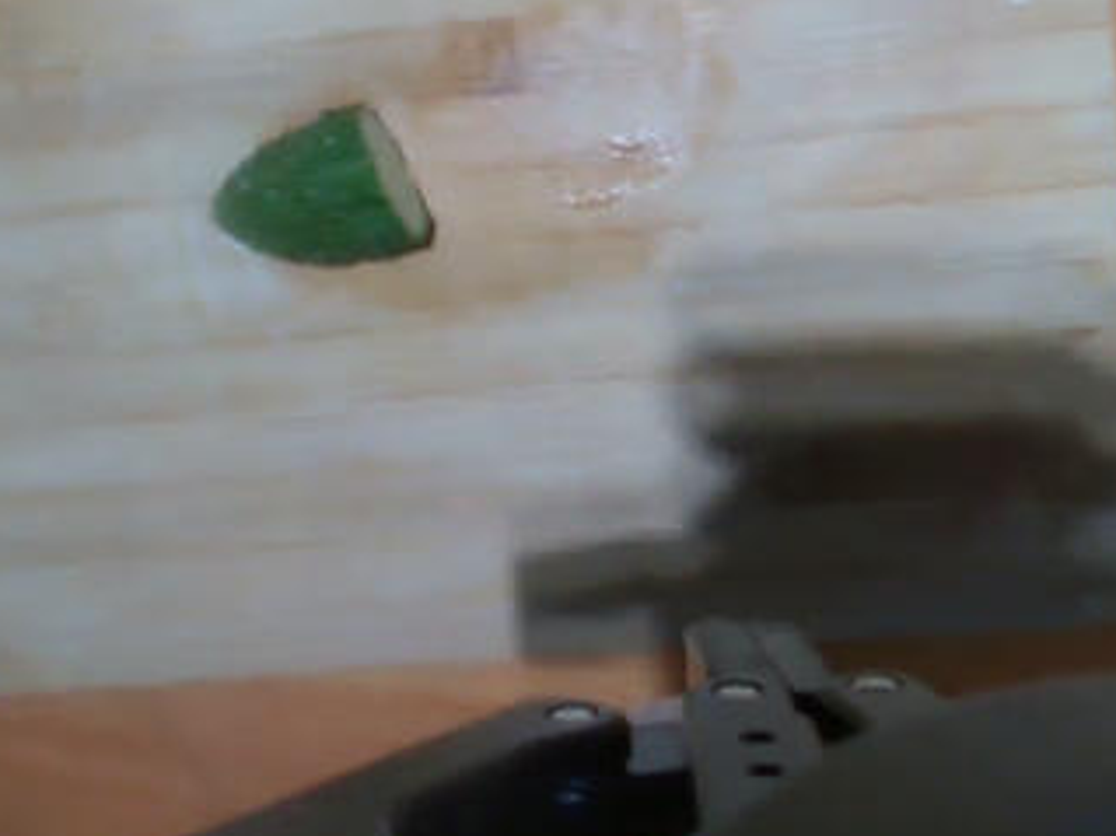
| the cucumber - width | 4.5 cm |
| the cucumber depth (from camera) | 37.7 cm |
